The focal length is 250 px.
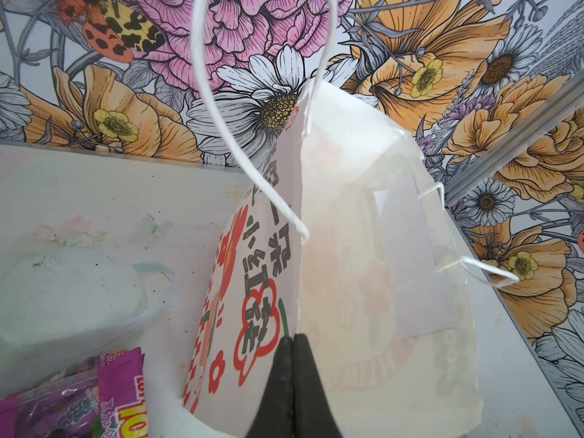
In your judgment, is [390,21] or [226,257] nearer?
[226,257]

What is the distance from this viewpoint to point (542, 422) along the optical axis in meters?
0.427

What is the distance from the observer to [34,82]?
33.8 cm

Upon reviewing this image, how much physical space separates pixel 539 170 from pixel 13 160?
3.302 feet

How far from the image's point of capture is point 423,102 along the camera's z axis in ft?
1.561

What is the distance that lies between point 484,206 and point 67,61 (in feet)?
2.993

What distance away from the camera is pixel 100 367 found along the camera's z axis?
0.238 m

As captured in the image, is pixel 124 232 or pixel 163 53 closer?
pixel 163 53

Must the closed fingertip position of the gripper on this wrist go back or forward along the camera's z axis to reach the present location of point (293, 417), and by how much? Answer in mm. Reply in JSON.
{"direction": "back", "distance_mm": 29}

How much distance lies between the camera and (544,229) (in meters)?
0.554

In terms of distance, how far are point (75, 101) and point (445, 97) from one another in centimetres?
63.7

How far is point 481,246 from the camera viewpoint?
67.4 cm

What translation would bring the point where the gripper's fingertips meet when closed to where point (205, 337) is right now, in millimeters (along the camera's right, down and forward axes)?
(-74, 46, 120)

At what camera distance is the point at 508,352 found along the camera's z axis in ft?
1.593

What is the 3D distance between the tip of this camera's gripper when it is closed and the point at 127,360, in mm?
228

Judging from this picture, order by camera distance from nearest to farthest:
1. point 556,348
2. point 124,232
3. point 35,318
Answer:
point 35,318, point 124,232, point 556,348

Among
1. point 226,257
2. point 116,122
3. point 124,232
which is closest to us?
point 226,257

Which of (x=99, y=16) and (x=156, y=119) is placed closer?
(x=99, y=16)

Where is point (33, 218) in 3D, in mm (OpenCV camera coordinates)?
(-343, 0, 331)

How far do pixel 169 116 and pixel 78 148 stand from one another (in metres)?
0.174

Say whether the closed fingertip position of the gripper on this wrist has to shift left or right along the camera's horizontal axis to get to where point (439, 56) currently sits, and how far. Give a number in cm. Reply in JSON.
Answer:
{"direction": "right", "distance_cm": 24.9}

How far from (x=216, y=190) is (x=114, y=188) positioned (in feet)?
0.510

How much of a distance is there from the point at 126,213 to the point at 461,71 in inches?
24.12

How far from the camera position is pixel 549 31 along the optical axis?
1.332 ft

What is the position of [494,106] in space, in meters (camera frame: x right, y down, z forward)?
(0.434, -0.226, 0.516)

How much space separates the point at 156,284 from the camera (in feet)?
1.114

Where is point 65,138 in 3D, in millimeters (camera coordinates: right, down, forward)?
(-376, -126, 410)
